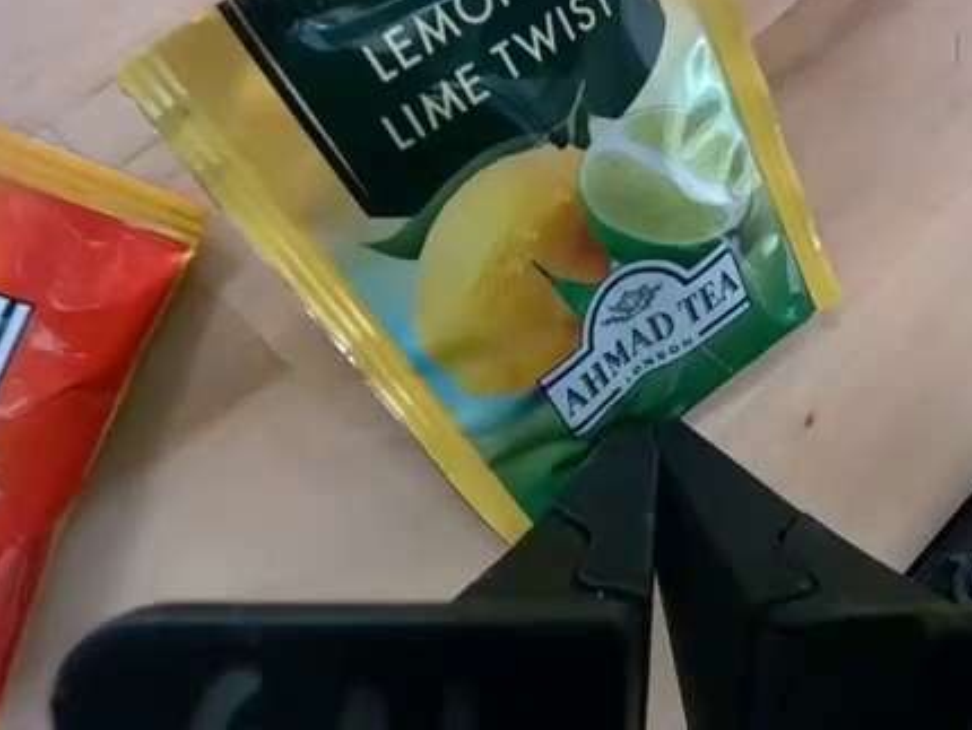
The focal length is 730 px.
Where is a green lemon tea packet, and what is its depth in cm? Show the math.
Location: (464, 109)
Edges: (310, 309), (731, 0)
Span in the image = sqrt((731 - 310)**2 + (309 - 0)**2) = 522 px
Actual span ~ 5.7 cm
Distance from the camera = focal length * actual span / span in the image = 730 * 5.7 / 522 = 8.0 cm
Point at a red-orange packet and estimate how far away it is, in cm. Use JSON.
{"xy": [28, 251], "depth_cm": 6.4}
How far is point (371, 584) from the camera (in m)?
0.083
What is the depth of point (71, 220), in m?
0.065
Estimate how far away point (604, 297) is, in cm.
8.4
